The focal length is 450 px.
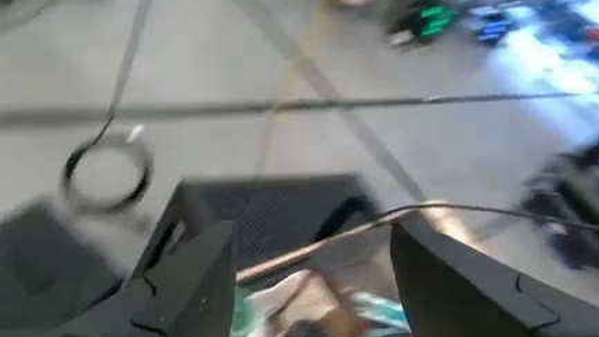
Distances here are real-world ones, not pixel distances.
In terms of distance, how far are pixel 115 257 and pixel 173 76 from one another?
1.175 m

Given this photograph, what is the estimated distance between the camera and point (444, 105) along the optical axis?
13.176 feet

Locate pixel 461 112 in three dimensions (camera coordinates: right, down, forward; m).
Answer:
(1.427, -0.500, 4.061)

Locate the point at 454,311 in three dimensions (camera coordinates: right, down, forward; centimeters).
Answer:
(2.7, 2.5, 8.0)

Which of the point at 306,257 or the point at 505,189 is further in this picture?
the point at 505,189

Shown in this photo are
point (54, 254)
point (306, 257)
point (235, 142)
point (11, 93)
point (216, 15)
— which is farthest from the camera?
point (216, 15)

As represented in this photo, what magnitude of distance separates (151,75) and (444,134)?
2317 mm

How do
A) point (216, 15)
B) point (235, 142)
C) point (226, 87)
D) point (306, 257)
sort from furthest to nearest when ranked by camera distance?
point (216, 15) → point (226, 87) → point (235, 142) → point (306, 257)

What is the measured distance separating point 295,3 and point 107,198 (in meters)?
3.002

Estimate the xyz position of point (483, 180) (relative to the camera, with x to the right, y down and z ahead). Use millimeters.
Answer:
(1312, 81, 3308)

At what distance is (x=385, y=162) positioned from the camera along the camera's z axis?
278.5cm

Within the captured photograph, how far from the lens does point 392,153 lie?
2.890m

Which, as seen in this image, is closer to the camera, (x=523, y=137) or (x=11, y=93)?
(x=11, y=93)

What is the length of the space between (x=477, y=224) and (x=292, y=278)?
2580 mm

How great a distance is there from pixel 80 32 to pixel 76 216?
1.131 meters

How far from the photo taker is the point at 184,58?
8.109 feet

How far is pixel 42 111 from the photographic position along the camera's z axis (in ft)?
5.451

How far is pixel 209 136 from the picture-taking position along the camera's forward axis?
6.958 ft

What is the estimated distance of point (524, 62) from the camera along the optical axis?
519.5cm

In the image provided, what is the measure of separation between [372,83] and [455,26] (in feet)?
8.292

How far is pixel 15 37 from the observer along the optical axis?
185.6cm

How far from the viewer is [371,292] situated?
625 mm
